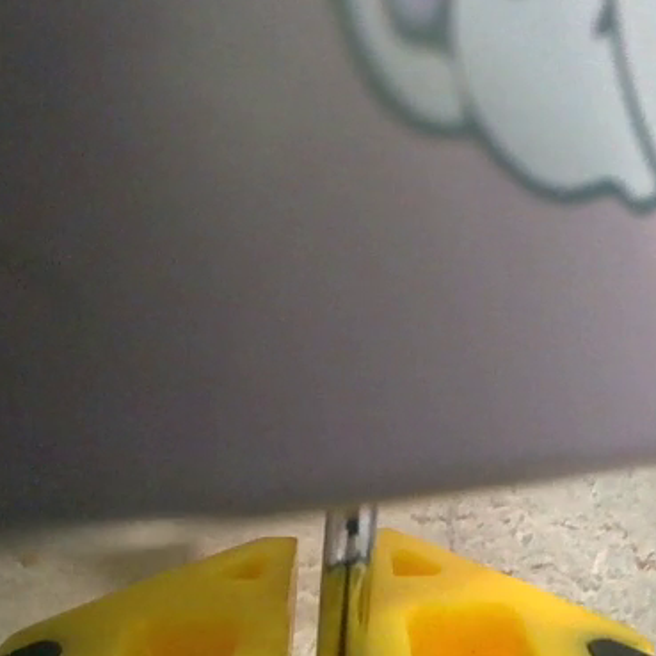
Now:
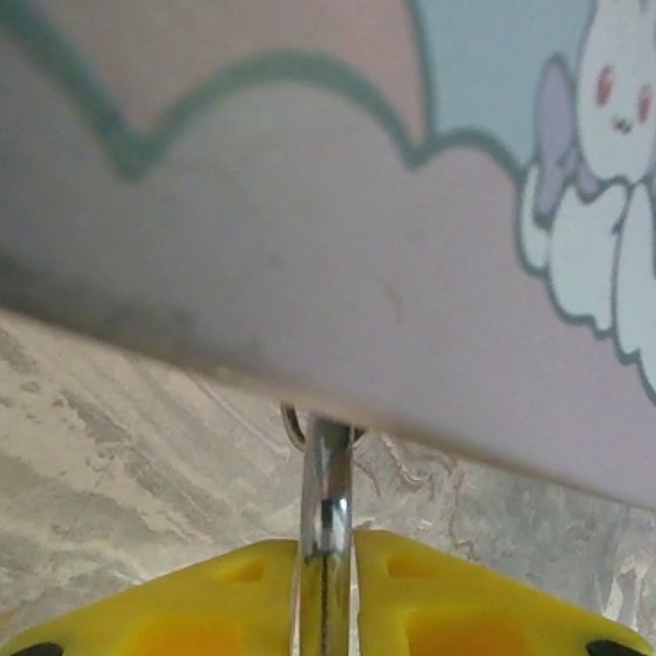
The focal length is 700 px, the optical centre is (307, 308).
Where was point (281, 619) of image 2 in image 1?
on the gripper
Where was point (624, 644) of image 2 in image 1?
on the gripper
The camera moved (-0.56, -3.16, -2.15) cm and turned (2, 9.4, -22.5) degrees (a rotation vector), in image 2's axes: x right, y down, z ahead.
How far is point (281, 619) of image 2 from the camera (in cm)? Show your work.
In image 1: it moves with the camera, so can't triangulate
Depth by eye ≈ 6.6 cm
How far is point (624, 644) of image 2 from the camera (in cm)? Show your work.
In image 1: it moves with the camera, so can't triangulate
Depth by eye ≈ 6.2 cm
